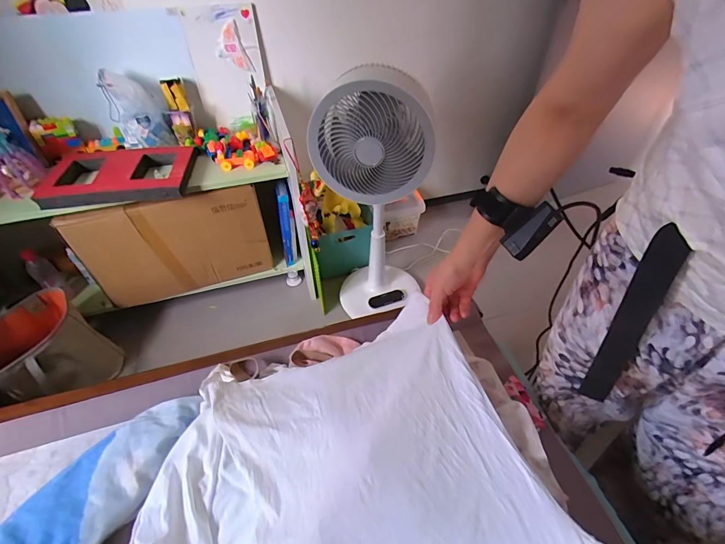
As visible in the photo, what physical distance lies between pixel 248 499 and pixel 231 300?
0.973 metres

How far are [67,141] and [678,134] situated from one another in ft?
4.431

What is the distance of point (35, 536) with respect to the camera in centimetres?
41.5

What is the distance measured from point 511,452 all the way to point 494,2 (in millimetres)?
1379

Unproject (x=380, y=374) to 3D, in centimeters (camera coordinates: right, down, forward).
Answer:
(2.4, 13.8, 49.3)

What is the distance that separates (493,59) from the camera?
1.373 metres

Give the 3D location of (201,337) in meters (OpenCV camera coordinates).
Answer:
(-0.570, 0.231, 1.300)

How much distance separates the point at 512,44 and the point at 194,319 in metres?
1.534

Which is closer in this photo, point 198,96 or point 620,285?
point 620,285

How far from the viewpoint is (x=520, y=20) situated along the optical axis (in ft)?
4.327

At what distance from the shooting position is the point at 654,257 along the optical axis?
1.193 ft

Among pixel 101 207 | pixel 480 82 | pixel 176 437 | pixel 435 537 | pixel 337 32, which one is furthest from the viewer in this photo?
pixel 480 82

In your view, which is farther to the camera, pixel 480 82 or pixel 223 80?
pixel 480 82

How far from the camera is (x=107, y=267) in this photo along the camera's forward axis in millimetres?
1071

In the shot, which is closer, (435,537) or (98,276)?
(435,537)

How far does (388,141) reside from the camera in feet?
2.615

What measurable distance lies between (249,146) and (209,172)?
14.2cm

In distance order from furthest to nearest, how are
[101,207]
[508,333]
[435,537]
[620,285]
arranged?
1. [508,333]
2. [101,207]
3. [620,285]
4. [435,537]

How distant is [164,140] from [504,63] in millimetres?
1247

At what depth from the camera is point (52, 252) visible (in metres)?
1.254

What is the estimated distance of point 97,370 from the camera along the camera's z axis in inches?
42.55

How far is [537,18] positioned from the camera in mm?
1340

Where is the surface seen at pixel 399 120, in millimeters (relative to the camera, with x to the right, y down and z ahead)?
(78, -321, 775)
